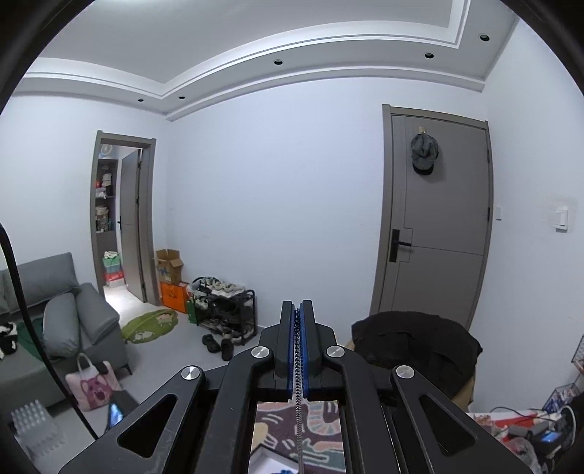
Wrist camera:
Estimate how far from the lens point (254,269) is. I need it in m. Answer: 1.995 m.
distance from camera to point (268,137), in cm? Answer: 173.4 cm.
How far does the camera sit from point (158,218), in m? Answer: 2.344 m.
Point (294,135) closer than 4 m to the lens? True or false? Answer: True.
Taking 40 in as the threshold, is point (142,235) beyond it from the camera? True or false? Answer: True.
